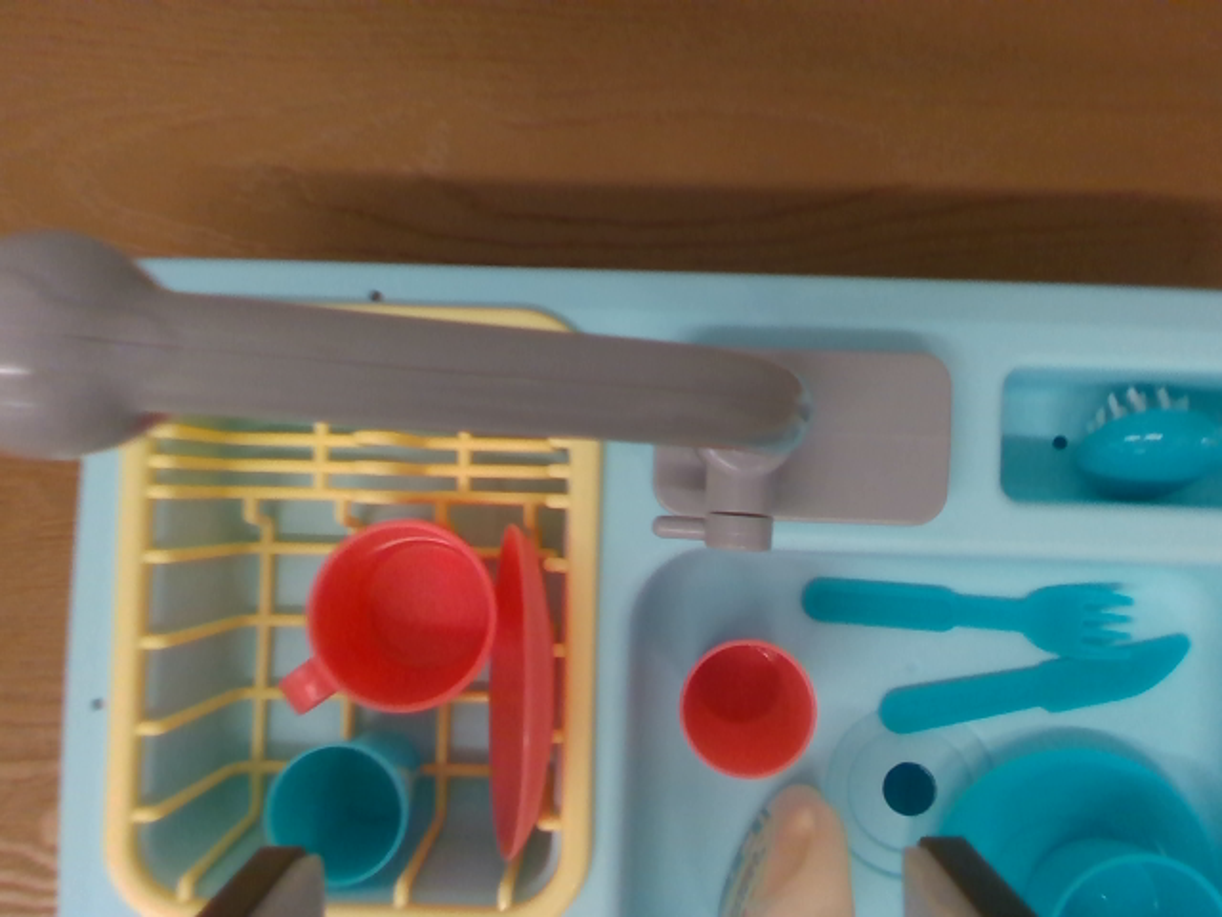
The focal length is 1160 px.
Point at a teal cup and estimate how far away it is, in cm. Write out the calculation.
Pixel: (340, 797)
Edge pixels: (294, 759), (403, 840)
Size in the image = √((403 - 294)² + (840 - 759)²) = 136 px
True size ≈ 4.1 cm
Distance = focal length × true size / size in the image = 1160 × 4.1 / 136 = 35.0 cm
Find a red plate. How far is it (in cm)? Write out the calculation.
Pixel: (520, 807)
Edge pixels: (521, 530), (521, 851)
Size in the image = 851 - 530 = 321 px
True size ≈ 9.0 cm
Distance = focal length × true size / size in the image = 1160 × 9.0 / 321 = 32.5 cm
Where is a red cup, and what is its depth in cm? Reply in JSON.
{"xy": [401, 612], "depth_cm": 39.6}
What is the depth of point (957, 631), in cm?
40.1
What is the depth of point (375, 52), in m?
0.46
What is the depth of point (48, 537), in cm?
45.5
